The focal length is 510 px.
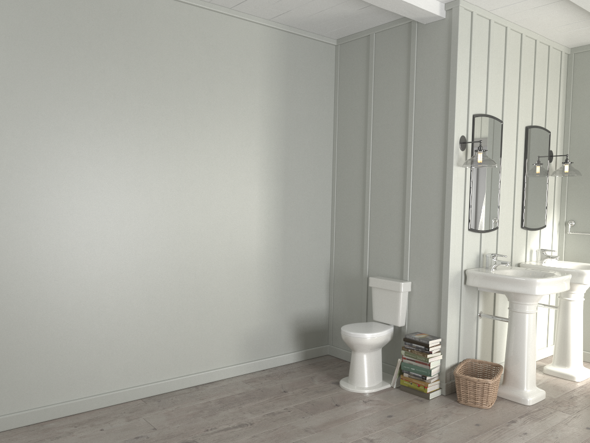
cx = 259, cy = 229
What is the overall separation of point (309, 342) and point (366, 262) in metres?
0.88

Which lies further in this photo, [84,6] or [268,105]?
[268,105]

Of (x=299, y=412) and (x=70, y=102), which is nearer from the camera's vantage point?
(x=70, y=102)

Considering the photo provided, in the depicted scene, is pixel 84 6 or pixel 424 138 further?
pixel 424 138

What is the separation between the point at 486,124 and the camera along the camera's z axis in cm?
378

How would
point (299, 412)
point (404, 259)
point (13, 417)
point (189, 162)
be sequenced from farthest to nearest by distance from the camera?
point (404, 259) → point (189, 162) → point (299, 412) → point (13, 417)

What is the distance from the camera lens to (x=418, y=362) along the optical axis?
143 inches

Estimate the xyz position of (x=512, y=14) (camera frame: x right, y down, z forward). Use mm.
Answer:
(1876, -1588, 3770)

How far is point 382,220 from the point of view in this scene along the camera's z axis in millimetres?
4080

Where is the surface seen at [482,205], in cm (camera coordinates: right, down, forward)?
(167, -18, 381)

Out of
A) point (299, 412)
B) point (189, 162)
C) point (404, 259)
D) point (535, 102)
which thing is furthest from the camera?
point (535, 102)

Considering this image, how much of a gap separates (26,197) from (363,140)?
2.61 metres

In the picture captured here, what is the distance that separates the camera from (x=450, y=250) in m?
3.60

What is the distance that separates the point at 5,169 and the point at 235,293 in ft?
6.01

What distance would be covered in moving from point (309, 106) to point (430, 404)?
2.49m

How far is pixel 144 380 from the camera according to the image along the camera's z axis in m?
3.52

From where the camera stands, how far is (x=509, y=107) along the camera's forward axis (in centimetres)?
401

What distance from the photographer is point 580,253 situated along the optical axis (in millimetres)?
4540

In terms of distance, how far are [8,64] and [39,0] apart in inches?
17.0

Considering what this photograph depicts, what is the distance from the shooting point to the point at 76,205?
317 centimetres

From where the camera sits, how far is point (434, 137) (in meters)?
3.69

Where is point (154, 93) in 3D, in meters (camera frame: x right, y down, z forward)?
(-0.71, -0.92, 3.44)

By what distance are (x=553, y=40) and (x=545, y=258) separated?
1.85m
